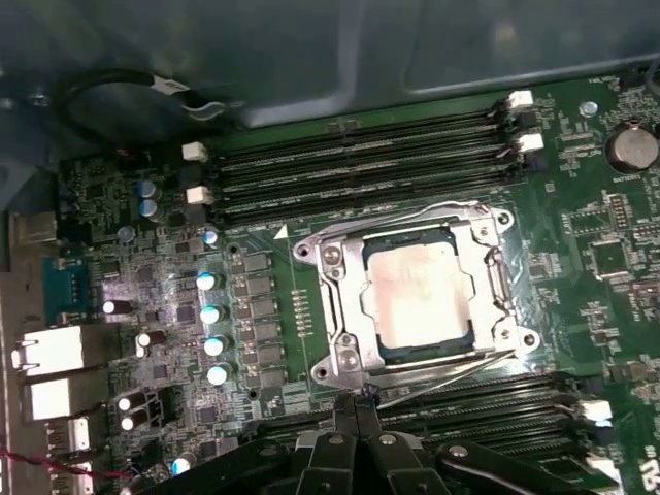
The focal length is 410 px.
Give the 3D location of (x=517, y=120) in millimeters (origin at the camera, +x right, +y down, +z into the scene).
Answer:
(85, -60, 182)

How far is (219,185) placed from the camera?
189 millimetres

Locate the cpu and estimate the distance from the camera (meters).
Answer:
(422,297), 0.181 meters

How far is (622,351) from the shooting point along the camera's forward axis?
18.4cm

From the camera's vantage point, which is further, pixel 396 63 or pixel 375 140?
pixel 375 140

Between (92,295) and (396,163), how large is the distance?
0.157 meters

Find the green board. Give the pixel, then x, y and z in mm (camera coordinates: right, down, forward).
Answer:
(578, 259), at (116, 3, 189)

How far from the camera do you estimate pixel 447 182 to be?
0.192 m

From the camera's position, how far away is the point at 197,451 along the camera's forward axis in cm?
18.2

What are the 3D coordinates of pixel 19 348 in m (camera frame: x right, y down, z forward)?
(-0.122, 0.037, 0.159)

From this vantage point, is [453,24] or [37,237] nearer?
[453,24]

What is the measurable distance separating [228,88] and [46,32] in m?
0.066

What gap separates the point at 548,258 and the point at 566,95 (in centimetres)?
8.2

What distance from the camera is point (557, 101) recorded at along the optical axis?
199mm

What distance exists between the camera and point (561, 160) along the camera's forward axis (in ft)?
0.642

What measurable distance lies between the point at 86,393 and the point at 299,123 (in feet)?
0.502

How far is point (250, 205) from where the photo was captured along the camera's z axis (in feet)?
0.641

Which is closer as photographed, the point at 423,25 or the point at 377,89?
the point at 423,25

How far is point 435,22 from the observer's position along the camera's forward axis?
14.6cm
